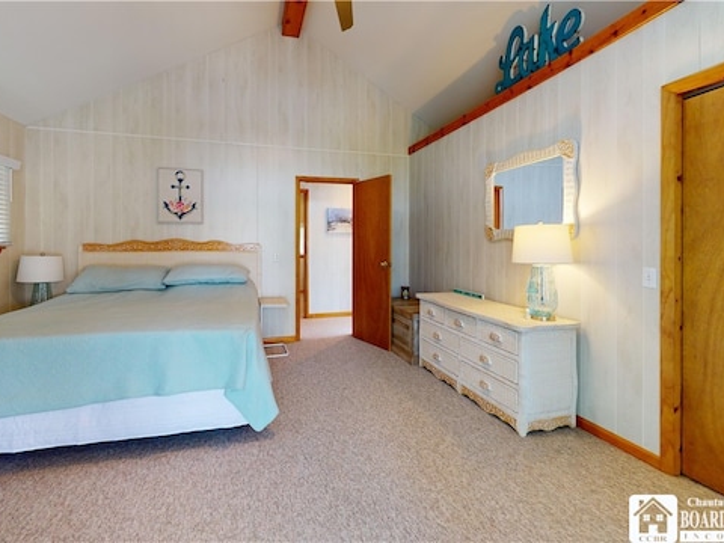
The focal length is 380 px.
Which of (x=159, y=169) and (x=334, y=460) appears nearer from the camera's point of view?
(x=334, y=460)

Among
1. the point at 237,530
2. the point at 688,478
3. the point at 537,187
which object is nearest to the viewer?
the point at 237,530

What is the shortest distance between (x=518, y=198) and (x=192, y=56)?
3643 mm

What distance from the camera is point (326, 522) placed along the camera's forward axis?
1.54m

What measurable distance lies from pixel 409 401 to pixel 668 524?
4.78ft

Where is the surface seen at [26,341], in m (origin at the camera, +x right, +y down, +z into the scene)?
(-1.65, 0.34, 1.77)

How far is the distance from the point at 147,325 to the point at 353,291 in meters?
2.90

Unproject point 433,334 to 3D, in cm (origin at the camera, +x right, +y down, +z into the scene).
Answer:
(60, 53, 330)

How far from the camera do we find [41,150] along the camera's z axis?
3627 mm

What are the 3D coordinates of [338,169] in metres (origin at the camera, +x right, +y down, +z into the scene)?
(-0.30, -1.23, 4.62)

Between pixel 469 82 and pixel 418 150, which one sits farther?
pixel 418 150

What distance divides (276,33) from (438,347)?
3.92 meters

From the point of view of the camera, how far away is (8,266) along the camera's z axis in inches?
132

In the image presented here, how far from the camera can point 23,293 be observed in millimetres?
3511

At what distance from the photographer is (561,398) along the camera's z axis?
7.84ft

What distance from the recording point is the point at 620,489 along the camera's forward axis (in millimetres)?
1824

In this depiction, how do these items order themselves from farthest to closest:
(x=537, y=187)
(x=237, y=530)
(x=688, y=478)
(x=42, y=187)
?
(x=42, y=187) > (x=537, y=187) > (x=688, y=478) > (x=237, y=530)

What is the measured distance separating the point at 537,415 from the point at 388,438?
896 millimetres

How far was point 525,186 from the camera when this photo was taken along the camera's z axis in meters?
2.88

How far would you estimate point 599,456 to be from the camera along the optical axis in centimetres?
211

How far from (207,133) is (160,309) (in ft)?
8.22

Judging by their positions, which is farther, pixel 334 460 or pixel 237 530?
pixel 334 460

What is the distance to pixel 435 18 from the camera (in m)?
3.39
